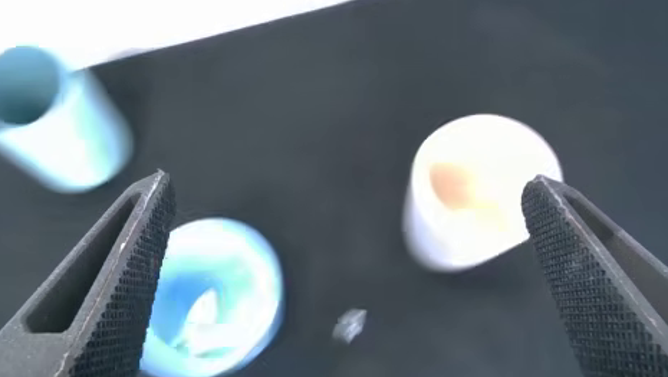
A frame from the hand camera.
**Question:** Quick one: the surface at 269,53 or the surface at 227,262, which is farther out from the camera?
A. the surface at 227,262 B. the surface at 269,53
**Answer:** B.

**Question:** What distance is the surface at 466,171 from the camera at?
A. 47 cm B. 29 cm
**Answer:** B.

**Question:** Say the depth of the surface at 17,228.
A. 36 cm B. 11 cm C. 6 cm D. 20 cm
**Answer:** A.

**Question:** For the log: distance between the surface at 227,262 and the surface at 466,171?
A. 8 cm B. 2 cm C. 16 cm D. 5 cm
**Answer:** C.

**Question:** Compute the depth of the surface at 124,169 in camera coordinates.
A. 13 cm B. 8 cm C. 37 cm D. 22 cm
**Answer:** C.

